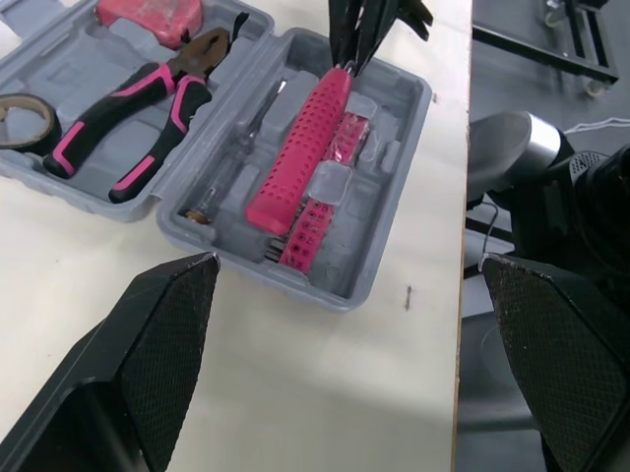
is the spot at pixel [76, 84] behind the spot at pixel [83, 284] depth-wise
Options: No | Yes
Yes
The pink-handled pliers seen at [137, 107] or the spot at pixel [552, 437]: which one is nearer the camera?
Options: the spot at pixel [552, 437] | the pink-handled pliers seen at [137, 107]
the spot at pixel [552, 437]
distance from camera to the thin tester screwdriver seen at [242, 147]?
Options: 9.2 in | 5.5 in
9.2 in
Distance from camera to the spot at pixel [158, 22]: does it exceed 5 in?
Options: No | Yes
Yes
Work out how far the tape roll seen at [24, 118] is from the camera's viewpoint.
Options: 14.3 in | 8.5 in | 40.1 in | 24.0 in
8.5 in
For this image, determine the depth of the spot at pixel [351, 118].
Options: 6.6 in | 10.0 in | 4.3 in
10.0 in
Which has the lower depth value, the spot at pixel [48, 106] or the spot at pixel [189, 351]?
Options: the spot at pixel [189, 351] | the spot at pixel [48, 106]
the spot at pixel [189, 351]
